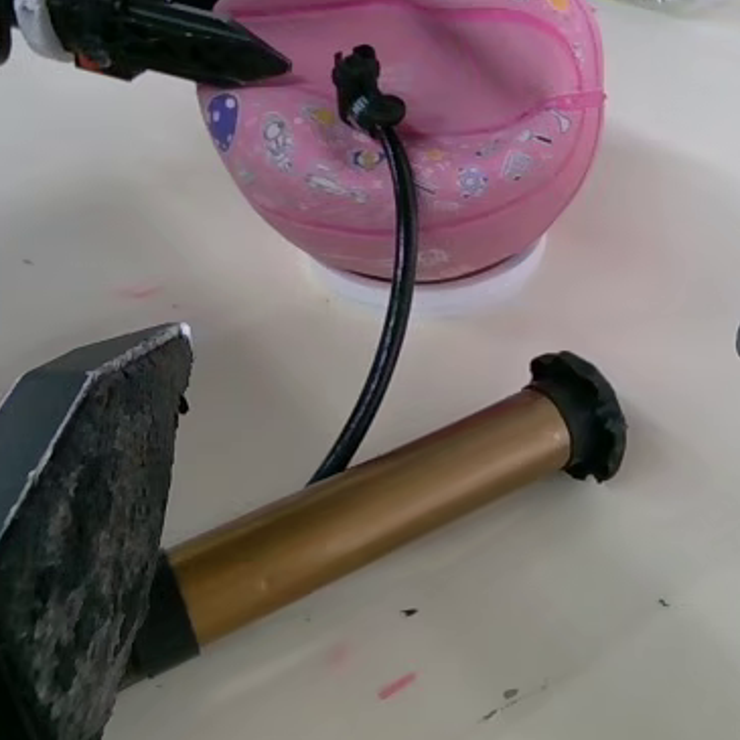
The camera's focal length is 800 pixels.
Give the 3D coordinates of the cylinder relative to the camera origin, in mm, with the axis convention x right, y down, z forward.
-22, 69, 234
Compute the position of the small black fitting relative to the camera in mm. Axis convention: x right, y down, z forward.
65, 34, 264
